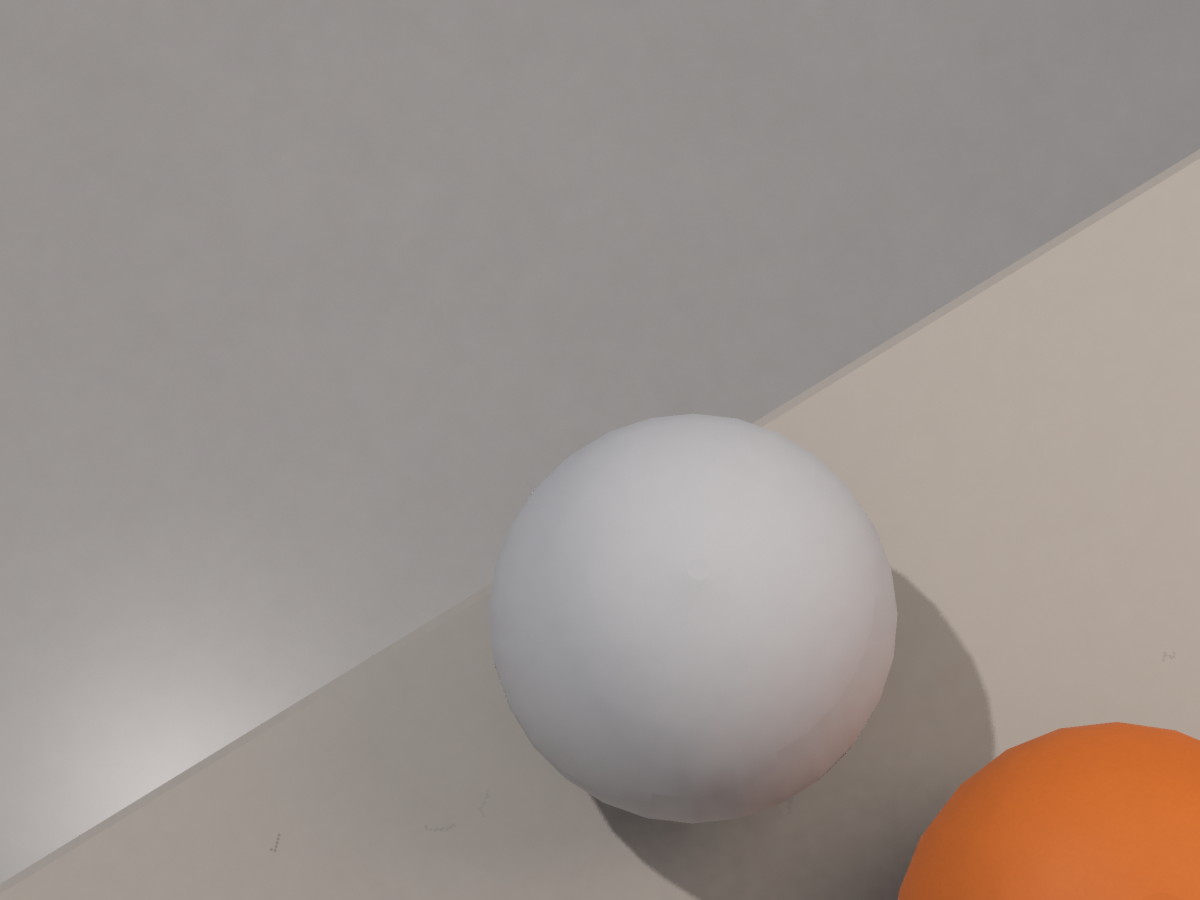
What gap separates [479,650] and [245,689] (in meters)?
0.783

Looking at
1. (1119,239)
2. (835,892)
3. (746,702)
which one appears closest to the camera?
(746,702)

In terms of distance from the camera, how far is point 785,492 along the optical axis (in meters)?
0.404

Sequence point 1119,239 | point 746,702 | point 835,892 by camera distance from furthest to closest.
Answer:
point 1119,239
point 835,892
point 746,702

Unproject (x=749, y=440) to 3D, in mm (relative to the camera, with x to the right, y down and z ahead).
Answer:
(24, -2, 412)

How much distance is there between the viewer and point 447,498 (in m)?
1.250

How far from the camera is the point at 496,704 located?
456 mm

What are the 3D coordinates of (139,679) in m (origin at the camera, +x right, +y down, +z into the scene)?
(-0.218, 0.108, 1.226)

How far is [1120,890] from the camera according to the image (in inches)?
15.02

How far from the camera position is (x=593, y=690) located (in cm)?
39.8

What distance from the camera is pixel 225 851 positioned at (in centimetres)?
44.9

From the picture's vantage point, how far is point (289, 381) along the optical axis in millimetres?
1267

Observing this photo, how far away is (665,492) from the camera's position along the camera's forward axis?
15.77 inches

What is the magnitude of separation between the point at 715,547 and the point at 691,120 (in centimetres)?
92.8

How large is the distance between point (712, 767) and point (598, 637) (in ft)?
0.089

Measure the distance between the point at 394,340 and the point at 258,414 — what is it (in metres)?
0.076

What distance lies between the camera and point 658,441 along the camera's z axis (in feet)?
1.346

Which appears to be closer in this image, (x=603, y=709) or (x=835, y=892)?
(x=603, y=709)

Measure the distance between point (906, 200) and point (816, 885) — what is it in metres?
0.877

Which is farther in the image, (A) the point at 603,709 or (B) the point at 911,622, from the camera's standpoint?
(B) the point at 911,622

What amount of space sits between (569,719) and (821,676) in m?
0.040

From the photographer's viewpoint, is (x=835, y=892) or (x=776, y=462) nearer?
(x=776, y=462)

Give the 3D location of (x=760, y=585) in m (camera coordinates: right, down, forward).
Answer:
(0.024, 0.021, 0.394)
